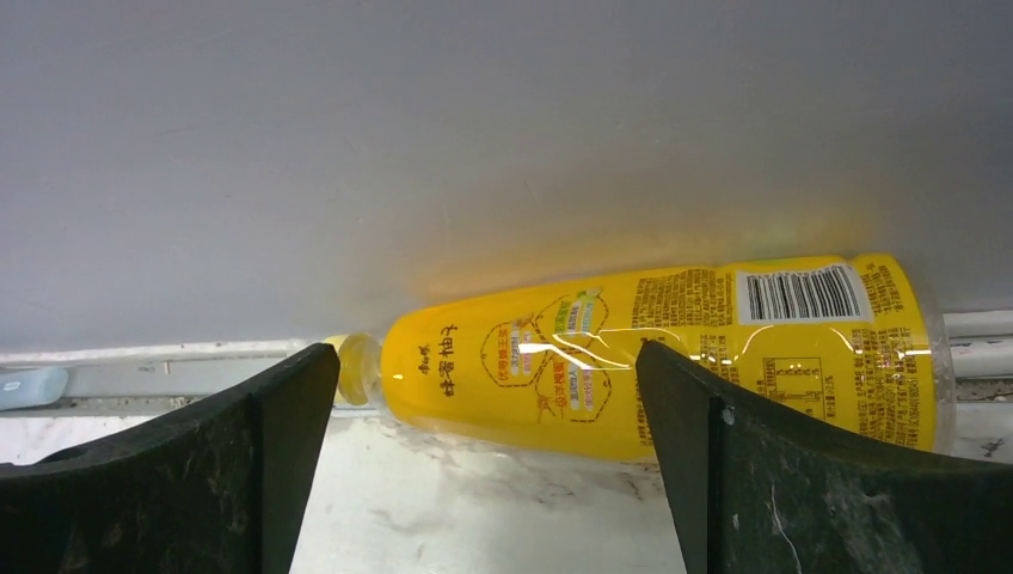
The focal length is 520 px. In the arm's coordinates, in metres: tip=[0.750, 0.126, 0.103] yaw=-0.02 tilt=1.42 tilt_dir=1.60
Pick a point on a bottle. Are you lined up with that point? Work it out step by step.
Bottle: at (501, 367)
Going straight down, the gripper lands at: (507, 377)
Gap right in the picture ≈ -0.002 m
Gap up in the picture ≈ 0.004 m
Picture right, in the arm's axes = (cos(yaw), sin(yaw)) = (cos(-0.02), sin(-0.02)) = (1.000, -0.020)
Picture up, in the arm's axes = (-sin(yaw), cos(yaw)) = (0.020, 1.000)
Move = gap right * picture right + gap up * picture up = -0.002 * (1.000, -0.020) + 0.004 * (0.020, 1.000) = (-0.002, 0.004) m
Goal = tip + move = (0.750, 0.126) + (-0.002, 0.004) = (0.748, 0.130) m
Length of the move = sqrt((-0.002)^2 + 0.004^2) = 0.004 m
Lined up (within 0.02 m)? 0.004 < 0.02, so yes
